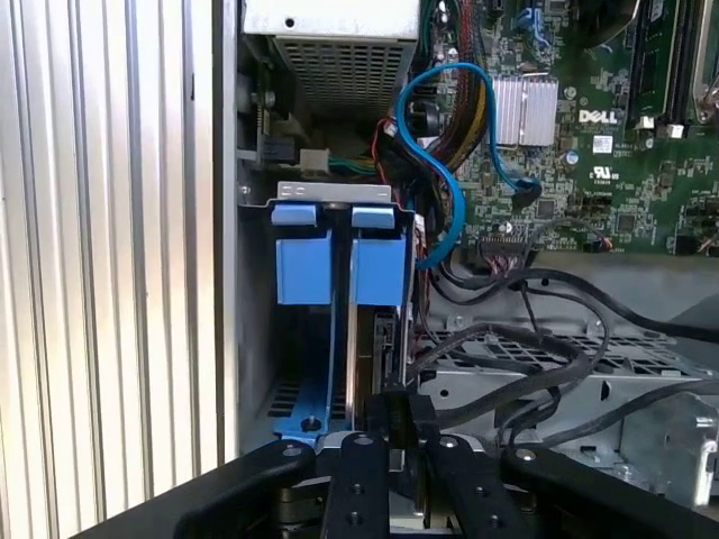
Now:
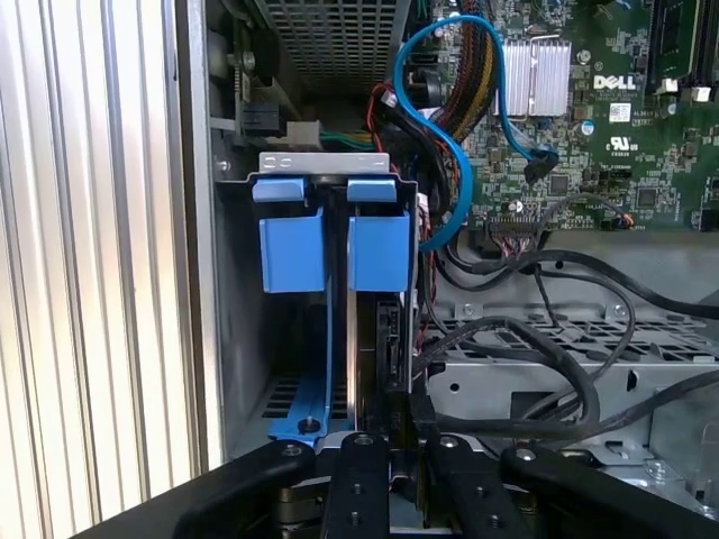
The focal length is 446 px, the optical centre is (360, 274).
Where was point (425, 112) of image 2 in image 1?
[424, 141]
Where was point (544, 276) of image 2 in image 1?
[530, 293]
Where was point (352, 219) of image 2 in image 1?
[355, 241]
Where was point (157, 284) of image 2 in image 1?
[168, 290]
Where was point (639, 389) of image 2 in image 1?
[611, 398]
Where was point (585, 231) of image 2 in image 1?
[569, 252]
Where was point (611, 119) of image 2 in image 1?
[594, 150]
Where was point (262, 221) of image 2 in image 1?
[278, 242]
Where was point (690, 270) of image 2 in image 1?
[665, 290]
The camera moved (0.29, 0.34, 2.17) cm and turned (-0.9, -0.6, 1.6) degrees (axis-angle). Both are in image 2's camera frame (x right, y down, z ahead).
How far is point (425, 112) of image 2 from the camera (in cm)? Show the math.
In image 1: (424, 141)
Lens distortion: small
Corrected for the turn = (424, 141) rotated by (0.9, 0.6, -1.6) degrees = (425, 131)
Shift in y = 131 - 112 = 19 px
Pixels from centre = 131 - 274 = -143 px
Depth = (focal length * move down - pixels from centre * move ahead) / shift = (446 * 0.34 - (-143) * 2.17) / 19 = (151.64 - (-310.31)) / 19 = 461.95 / 19 = 24.3 cm
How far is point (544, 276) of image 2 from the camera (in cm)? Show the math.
In image 1: (530, 293)
Lens distortion: small
Corrected for the turn = (530, 293) rotated by (0.9, 0.6, -1.6) degrees = (536, 281)
Shift in x = 536 - 544 = -8 px, too small to triangulate
Depth by eye: about 30.5 cm
